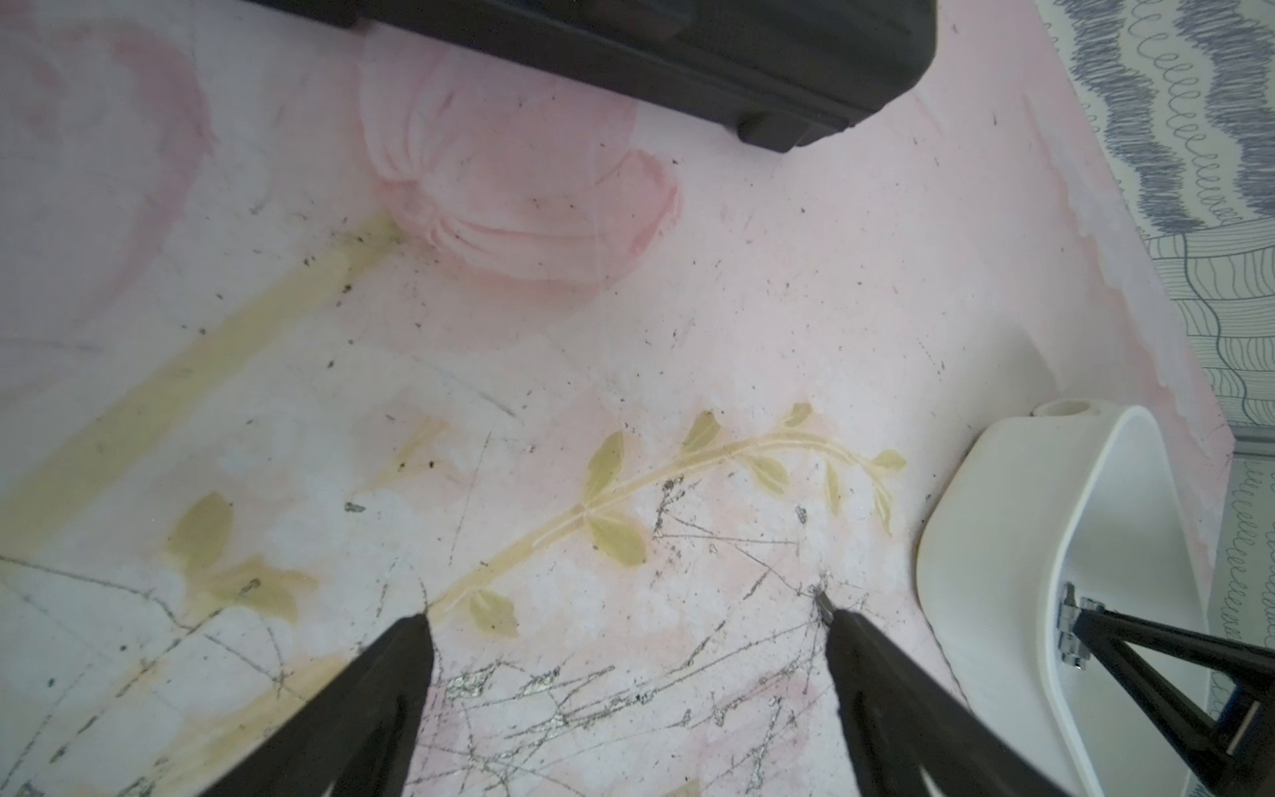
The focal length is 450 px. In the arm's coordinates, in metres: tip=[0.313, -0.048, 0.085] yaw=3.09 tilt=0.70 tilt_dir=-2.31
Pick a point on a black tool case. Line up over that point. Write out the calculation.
Black tool case: at (785, 70)
Spot straight below the gripper: (537, 553)
Error right in the picture ≈ 0.065 m
Error up in the picture ≈ 0.150 m
Picture right, in the arm's axes = (cos(yaw), sin(yaw)) = (cos(3.09), sin(3.09)) = (-0.999, 0.052)
Picture up, in the arm's axes = (-sin(yaw), cos(yaw)) = (-0.052, -0.999)
Move = error right × picture right + error up × picture up = 0.065 × (-0.999, 0.052) + 0.150 × (-0.052, -0.999) = (-0.073, -0.146) m
Goal = tip + move = (0.313, -0.048) + (-0.073, -0.146) = (0.240, -0.194) m
Length of the move = √((-0.073)² + (-0.146)²) = 0.163 m
Lined up before moving (within 0.02 m)? 0.163 ≥ 0.02, so no
